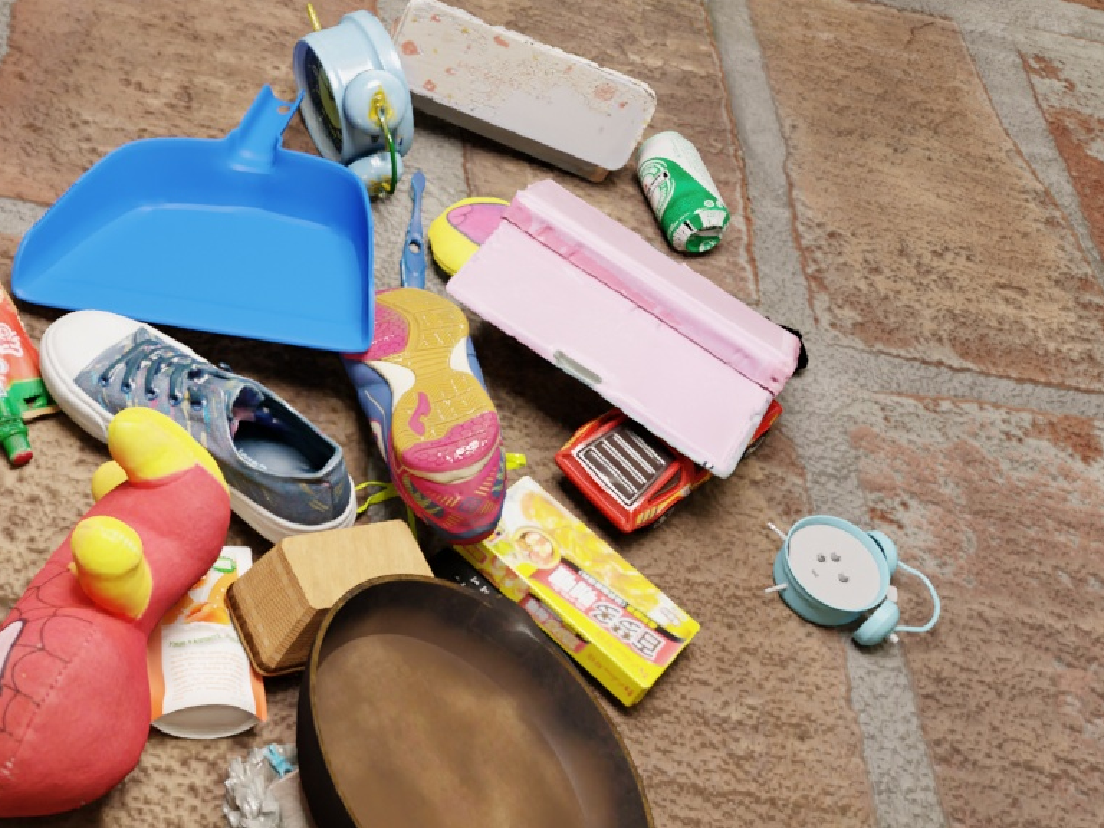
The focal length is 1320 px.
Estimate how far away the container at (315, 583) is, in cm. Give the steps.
Edges: (242, 639), (404, 522)
True span ≈ 11.8 cm
Apparent span = √((404 - 242)² + (639 - 522)²) = 200 px
Depth = focal length · true span / apparent span = 1320 · 11.8 / 200 = 77.9 cm
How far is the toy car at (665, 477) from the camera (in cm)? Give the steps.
Edges: (616, 527), (778, 403)
True span ≈ 14.4 cm
Apparent span = √((778 - 616)² + (527 - 403)²) = 204 px
Depth = focal length · true span / apparent span = 1320 · 14.4 / 204 = 93.2 cm
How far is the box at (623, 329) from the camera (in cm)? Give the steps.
Edges: (491, 233), (767, 411)
True span ≈ 23.1 cm
Apparent span = √((767 - 491)² + (411 - 233)²) = 328 px
Depth = focal length · true span / apparent span = 1320 · 23.1 / 328 = 93.0 cm
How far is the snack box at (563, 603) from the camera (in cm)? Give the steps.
Edges: (501, 511), (672, 664)
True span ≈ 14.7 cm
Apparent span = √((672 - 501)² + (664 - 511)²) = 229 px
Depth = focal length · true span / apparent span = 1320 · 14.7 / 229 = 84.7 cm
